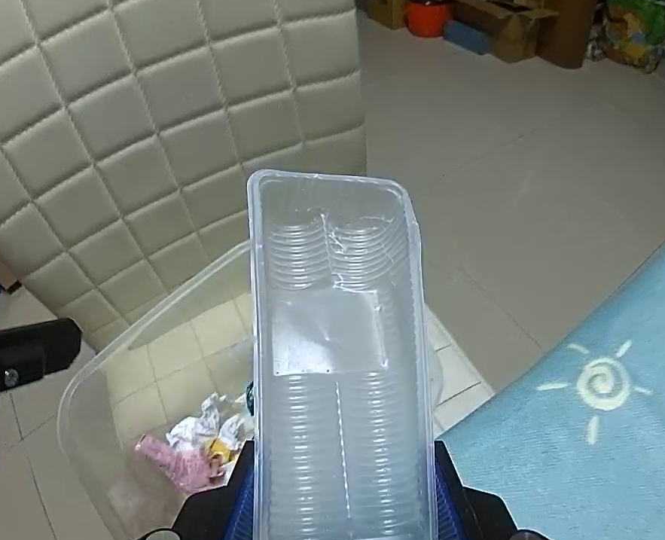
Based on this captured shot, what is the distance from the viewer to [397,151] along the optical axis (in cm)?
143.9

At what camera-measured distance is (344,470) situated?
0.119 m

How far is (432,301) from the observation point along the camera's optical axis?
1095 mm

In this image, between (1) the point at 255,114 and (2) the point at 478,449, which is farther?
(1) the point at 255,114

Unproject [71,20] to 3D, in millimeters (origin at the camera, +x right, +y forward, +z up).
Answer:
(-198, 280, 202)

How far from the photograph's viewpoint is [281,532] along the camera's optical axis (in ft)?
0.357

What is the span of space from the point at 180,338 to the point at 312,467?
424 millimetres

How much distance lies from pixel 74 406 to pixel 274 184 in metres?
0.303

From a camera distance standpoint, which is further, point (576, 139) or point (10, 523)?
point (576, 139)

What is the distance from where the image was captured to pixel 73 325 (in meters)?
0.142

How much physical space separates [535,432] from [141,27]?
1.235ft

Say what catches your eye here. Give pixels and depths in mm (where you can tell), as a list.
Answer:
- chair (133, 90): 344 mm
- clear tray (344, 436)
- bin (96, 391): 355 mm

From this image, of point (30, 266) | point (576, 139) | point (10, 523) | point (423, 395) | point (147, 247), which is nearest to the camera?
point (423, 395)

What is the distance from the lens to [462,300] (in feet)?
3.576

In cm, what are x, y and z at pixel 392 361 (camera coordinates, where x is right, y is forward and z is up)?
(1.8, 13.8, -2.7)

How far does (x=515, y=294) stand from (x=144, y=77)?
0.984 metres

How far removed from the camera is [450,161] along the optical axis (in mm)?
1394

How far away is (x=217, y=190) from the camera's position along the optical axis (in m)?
0.454
